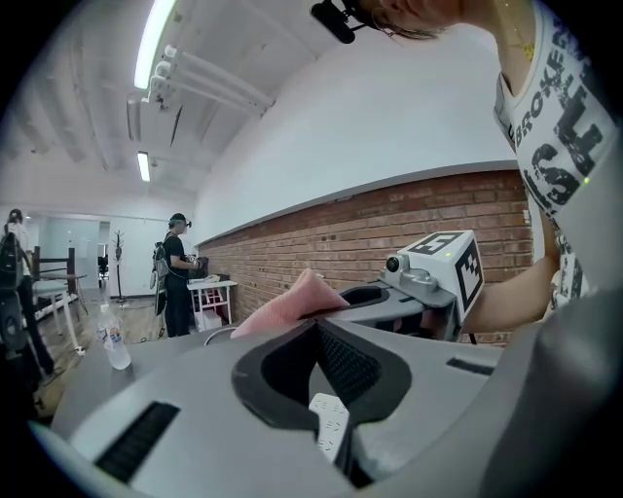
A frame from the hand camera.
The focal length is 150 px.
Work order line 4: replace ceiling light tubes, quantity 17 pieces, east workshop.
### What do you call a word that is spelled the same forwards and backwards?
A word that reads the same in both directions is called a palindrome.

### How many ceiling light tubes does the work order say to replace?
The work order says to replace 17 pieces.

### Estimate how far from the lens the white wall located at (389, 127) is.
0.558 m

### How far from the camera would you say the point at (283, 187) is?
1.041 m

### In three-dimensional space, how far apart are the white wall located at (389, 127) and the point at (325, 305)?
0.860 m

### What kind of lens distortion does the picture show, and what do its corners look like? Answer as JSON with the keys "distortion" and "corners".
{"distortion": "fisheye", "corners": "black"}

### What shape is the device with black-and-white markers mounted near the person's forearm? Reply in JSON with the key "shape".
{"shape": "box-like"}

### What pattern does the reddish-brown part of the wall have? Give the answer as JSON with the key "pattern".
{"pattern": "rows of bricks"}

